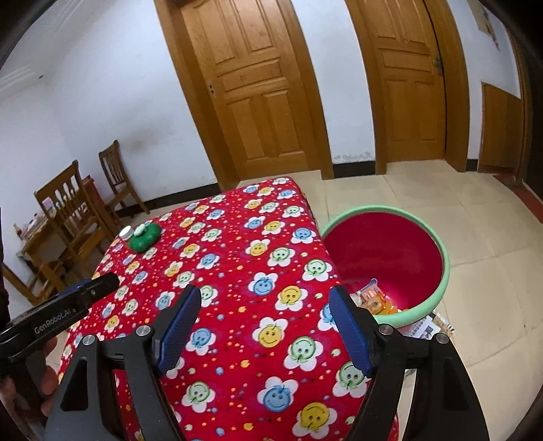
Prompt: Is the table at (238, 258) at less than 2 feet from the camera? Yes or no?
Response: yes

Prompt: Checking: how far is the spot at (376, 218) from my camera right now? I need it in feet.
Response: 1.2

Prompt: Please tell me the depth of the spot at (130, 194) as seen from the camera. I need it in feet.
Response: 6.5

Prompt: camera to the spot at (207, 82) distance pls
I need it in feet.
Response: 4.5

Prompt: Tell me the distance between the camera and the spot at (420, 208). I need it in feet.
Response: 3.5

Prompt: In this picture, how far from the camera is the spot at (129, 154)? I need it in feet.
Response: 5.5

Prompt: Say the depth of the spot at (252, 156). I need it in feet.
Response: 5.9

